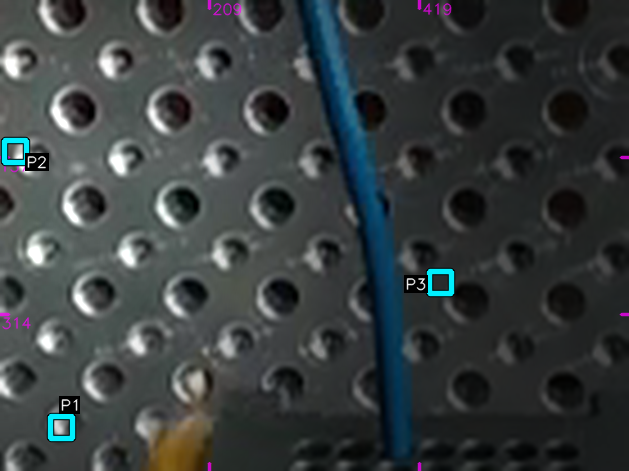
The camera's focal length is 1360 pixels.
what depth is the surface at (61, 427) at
I'd estimate 30.9 cm.
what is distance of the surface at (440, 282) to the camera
Looks like 28.1 cm.
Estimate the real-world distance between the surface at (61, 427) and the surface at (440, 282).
9.3 cm
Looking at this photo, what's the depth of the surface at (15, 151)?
I'd estimate 28.9 cm.
